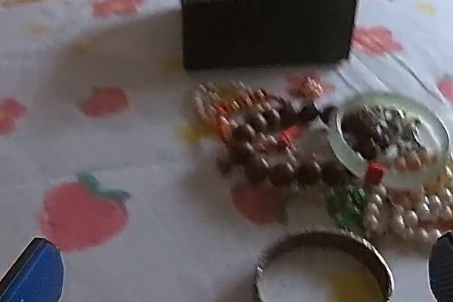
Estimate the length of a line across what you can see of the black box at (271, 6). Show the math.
Real span ≈ 12.4 cm
Edges: (182, 9), (356, 5)
Span in pixels = sqrt((356 - 182)^2 + (9 - 5)^2) = 174 px
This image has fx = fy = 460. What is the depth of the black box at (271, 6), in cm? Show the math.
Distance = focal length * real span / span in pixels = 460 * 12.4 / 174 = 32.8 cm
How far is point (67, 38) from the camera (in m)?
0.38
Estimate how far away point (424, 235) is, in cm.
20.8
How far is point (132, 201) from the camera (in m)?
0.23
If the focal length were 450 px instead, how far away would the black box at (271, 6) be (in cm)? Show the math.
Distance = focal length * real span / span in pixels = 450 * 12.4 / 174 = 32.1 cm
